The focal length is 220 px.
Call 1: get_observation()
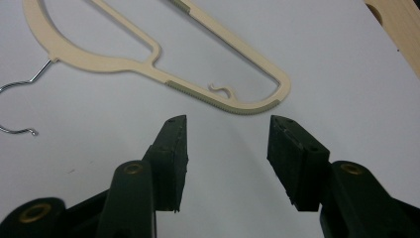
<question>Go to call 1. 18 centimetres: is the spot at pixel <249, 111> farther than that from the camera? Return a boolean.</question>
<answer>True</answer>
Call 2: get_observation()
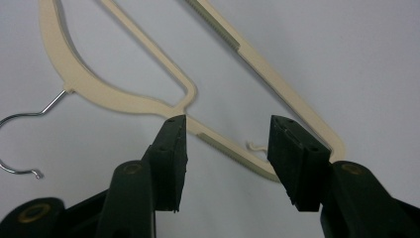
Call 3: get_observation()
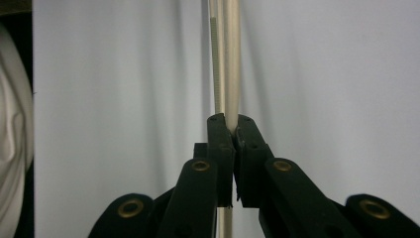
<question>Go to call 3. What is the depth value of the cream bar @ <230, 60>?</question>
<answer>Approximately 10.7 centimetres</answer>
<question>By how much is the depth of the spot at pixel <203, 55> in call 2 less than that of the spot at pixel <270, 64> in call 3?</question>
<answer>3.9 centimetres</answer>
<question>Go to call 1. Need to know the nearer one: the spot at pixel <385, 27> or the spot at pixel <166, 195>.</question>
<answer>The spot at pixel <166, 195></answer>
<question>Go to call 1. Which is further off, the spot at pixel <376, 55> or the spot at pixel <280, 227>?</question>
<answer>The spot at pixel <376, 55></answer>
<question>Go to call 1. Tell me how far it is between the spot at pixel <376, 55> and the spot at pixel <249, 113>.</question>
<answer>Approximately 17.4 centimetres</answer>
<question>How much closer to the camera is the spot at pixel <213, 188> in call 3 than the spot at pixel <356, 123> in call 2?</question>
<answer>13.1 centimetres</answer>
